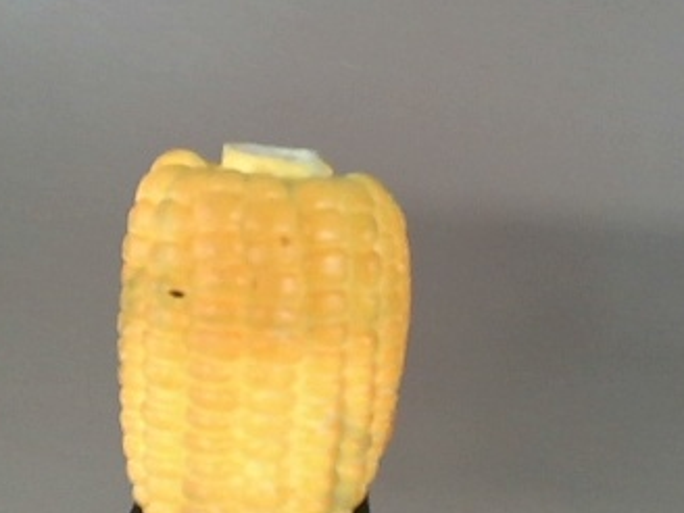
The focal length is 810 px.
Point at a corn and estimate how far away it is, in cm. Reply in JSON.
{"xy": [261, 326], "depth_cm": 12.0}
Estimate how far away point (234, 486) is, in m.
0.125
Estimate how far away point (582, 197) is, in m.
0.493
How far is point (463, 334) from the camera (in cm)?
51.3
